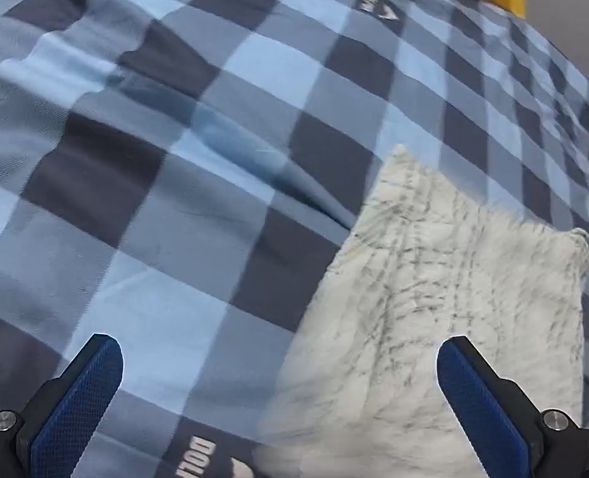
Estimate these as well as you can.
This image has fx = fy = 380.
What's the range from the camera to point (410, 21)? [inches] Around 18.0 in.
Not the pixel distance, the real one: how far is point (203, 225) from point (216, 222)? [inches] Close to 0.3 in.
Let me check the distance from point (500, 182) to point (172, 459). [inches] About 17.1 in, straight-line.
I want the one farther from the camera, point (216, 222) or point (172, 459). Point (216, 222) is the farther one.
